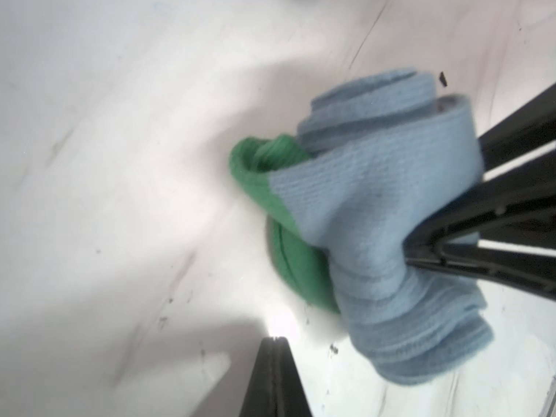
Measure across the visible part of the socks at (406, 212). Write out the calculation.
True size ≈ 9.3 cm
Opposite edges: (338, 86), (480, 350)
Size in pixels = √((480 − 338)² + (350 − 86)²) = 300 px
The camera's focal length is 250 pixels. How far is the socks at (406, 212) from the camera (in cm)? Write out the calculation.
Distance from the camera = focal length × true size ÷ size in pixels = 250 × 9.3 ÷ 300 = 7.8 cm
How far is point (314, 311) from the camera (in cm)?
11.1
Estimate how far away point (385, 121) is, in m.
0.07
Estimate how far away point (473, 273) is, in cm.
8.9
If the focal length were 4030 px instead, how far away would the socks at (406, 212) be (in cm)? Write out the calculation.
Distance from the camera = focal length × true size ÷ size in pixels = 4030 × 9.3 ÷ 300 = 124.9 cm
